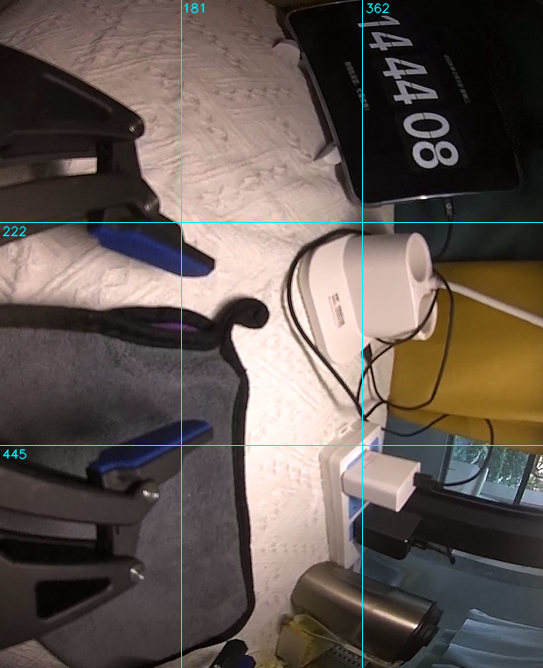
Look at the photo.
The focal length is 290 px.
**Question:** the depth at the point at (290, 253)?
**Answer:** 20.6cm

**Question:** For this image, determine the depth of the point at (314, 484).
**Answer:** 24.1cm

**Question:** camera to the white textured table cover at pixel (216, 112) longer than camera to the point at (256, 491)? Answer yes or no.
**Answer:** no

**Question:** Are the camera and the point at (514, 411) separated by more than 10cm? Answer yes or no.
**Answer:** yes

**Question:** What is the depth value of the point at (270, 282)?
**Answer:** 19.5cm

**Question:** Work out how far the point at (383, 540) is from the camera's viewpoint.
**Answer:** 22.3cm

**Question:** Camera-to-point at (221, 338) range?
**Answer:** 16.1cm

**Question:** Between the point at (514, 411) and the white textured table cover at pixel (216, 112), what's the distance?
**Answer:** 31.8cm

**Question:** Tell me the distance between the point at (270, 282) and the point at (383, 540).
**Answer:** 27.1cm

